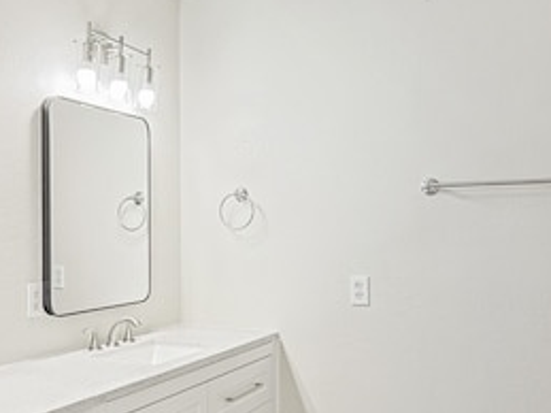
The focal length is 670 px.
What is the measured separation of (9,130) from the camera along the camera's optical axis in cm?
209

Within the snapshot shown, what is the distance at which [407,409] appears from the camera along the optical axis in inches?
103

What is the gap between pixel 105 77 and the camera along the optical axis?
2.57 m

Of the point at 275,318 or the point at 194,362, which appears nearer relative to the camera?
the point at 194,362

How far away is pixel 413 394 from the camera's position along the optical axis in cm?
262

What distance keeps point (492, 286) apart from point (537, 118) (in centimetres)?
61

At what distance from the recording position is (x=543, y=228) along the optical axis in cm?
248

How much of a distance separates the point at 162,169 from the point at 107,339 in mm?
842

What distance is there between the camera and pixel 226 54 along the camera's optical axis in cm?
302

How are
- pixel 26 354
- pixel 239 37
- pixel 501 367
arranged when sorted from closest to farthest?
pixel 26 354 → pixel 501 367 → pixel 239 37

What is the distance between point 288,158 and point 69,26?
1.04 metres

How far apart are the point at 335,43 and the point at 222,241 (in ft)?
3.15

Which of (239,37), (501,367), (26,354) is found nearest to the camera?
(26,354)

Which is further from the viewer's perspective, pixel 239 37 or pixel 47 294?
pixel 239 37

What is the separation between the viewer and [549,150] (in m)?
2.49

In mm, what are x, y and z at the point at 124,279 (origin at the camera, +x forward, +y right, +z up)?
(2616, -614, -296)

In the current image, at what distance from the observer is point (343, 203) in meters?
2.76

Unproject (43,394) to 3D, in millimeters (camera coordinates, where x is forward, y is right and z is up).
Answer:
(1656, -608, -492)

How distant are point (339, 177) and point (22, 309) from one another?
1354mm

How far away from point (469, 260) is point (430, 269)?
0.14 metres

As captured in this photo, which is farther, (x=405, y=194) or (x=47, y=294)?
(x=405, y=194)

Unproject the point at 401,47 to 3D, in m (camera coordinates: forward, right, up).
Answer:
(2.71, 0.47, 0.61)

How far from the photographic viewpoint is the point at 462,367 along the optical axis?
2557 mm
